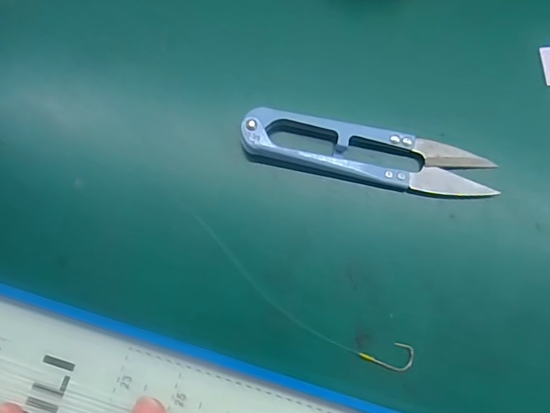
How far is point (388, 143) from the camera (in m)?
0.18
